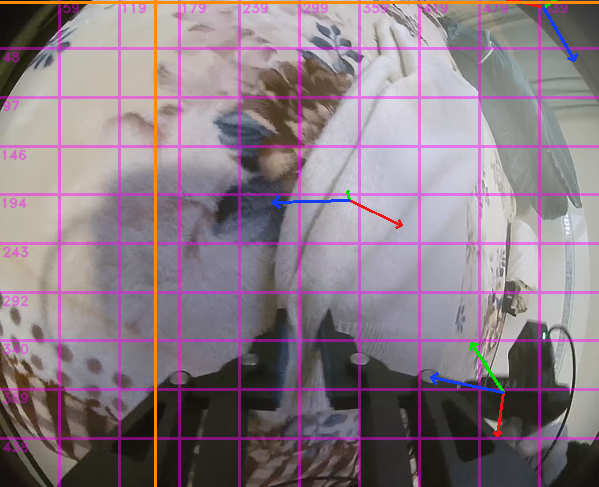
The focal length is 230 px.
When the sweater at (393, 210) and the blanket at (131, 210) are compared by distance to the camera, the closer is the blanket.
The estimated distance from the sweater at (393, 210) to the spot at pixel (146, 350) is 170mm.
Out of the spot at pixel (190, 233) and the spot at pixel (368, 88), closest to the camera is the spot at pixel (190, 233).
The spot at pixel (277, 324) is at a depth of 101mm.
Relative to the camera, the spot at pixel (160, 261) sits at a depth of 96mm.
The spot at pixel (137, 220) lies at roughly 89mm from the camera.
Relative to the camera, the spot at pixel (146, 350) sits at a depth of 91mm.
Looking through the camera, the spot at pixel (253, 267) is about 122mm away.
